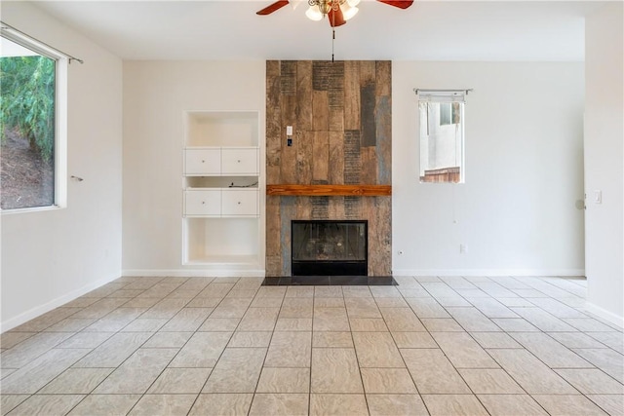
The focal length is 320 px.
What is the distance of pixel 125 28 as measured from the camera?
334 centimetres

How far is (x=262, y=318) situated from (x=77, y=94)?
9.96ft

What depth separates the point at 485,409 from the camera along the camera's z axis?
1613mm

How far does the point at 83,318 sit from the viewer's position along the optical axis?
2.81 m

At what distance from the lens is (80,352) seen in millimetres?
2203

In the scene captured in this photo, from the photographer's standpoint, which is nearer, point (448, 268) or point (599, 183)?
point (599, 183)

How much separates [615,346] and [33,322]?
451cm

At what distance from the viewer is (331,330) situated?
254 cm

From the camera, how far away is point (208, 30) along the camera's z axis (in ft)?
11.1

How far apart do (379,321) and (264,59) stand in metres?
3.40

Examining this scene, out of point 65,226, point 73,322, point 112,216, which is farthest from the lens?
point 112,216

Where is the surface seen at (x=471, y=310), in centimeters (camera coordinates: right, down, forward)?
(148, 95, 300)

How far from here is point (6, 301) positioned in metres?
2.57

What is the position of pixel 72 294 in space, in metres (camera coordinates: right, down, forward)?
(-2.45, 0.89, 3.29)

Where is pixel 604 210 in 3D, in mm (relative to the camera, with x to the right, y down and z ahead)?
(2541, 25, 2805)

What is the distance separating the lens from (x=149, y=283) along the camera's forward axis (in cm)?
386

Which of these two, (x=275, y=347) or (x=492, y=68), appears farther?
(x=492, y=68)

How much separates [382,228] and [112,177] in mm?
3463

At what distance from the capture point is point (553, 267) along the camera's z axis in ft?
13.9

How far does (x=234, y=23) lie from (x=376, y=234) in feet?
9.49

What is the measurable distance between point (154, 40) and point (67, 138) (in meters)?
1.41

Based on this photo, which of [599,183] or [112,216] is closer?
[599,183]

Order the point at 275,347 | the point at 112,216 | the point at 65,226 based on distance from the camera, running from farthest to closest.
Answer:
the point at 112,216 > the point at 65,226 > the point at 275,347
